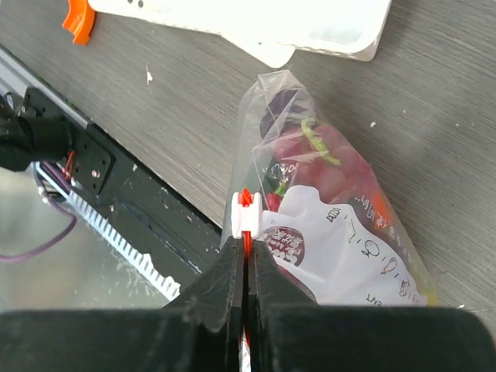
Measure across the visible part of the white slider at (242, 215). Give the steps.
Actual span ~ 1.1 cm
Edges: (230, 215), (261, 216)
Apparent span = sqrt((261 - 230)**2 + (216 - 215)**2) = 31 px
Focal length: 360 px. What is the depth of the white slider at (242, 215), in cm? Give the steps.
Distance = focal length * actual span / apparent span = 360 * 1.1 / 31 = 12.8 cm
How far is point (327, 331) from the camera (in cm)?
3.3
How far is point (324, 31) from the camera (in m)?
0.345
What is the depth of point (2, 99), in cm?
42.2
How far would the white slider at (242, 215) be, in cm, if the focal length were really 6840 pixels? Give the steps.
Distance = focal length * actual span / apparent span = 6840 * 1.1 / 31 = 242.7 cm
